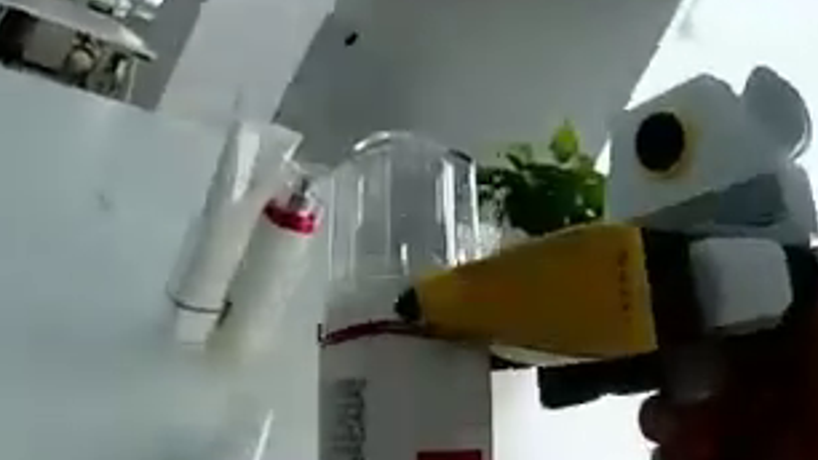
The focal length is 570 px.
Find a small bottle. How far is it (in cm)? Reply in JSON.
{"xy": [404, 397], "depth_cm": 9.4}
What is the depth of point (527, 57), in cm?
286.8
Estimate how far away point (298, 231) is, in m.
0.426
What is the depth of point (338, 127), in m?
3.510
